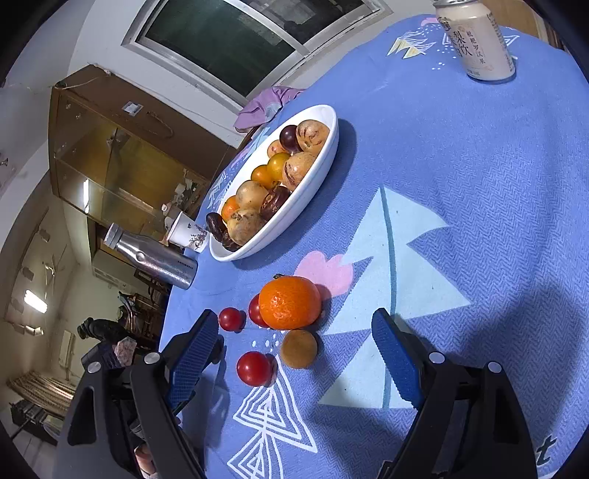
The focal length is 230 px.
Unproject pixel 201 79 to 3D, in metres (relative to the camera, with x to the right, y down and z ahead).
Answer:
(-0.619, -1.122, 1.071)

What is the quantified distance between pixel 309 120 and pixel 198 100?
139.2cm

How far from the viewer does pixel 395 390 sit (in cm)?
10.0

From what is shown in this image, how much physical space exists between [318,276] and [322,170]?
98 millimetres

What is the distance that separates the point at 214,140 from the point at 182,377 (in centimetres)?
157.3

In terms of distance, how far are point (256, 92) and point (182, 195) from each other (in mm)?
945

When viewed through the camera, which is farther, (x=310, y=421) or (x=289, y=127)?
(x=289, y=127)

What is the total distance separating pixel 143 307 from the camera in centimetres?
297.2

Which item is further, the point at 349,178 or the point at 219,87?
the point at 219,87

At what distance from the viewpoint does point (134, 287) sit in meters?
3.629

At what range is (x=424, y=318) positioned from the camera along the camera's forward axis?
10.7 cm

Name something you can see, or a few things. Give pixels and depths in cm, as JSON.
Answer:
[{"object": "loose orange", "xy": [289, 302], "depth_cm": 14.5}, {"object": "white dish", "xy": [320, 177], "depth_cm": 20.3}]

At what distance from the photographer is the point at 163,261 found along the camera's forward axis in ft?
1.333

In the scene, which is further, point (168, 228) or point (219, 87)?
point (168, 228)

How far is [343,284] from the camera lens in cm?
16.2

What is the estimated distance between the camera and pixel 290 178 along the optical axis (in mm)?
209

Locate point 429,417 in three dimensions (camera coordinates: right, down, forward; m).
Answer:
(0.038, 0.048, 0.044)

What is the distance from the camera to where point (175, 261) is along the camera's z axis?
0.424 m
